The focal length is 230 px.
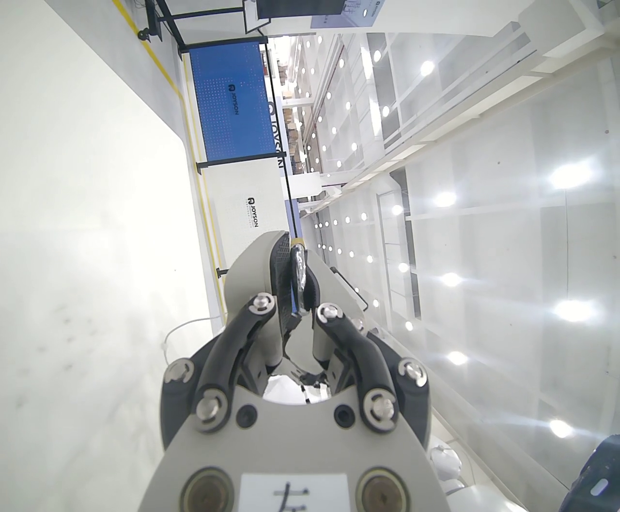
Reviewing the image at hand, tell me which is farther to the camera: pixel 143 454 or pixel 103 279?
pixel 143 454

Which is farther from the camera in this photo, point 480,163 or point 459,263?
point 459,263

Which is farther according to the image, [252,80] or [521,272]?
[521,272]

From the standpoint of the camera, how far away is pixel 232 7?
2070 mm

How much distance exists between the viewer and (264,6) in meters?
1.83

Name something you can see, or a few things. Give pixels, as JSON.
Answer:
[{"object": "dark shackle", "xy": [298, 284]}]

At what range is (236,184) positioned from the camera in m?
2.99

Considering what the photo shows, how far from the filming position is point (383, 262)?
7081mm

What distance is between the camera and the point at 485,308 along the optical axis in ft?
14.18

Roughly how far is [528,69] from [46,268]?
4.43 meters

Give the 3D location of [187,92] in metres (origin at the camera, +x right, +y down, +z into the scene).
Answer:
(-1.409, -2.028, 2.769)

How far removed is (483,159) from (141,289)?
5077mm

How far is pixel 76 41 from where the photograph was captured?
0.23 m

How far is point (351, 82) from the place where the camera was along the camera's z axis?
6.28 metres

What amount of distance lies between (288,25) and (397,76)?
11.684ft

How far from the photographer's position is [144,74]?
1.73m

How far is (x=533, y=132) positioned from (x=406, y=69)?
9.798 ft

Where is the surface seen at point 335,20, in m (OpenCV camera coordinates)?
(0.411, -2.787, 2.569)
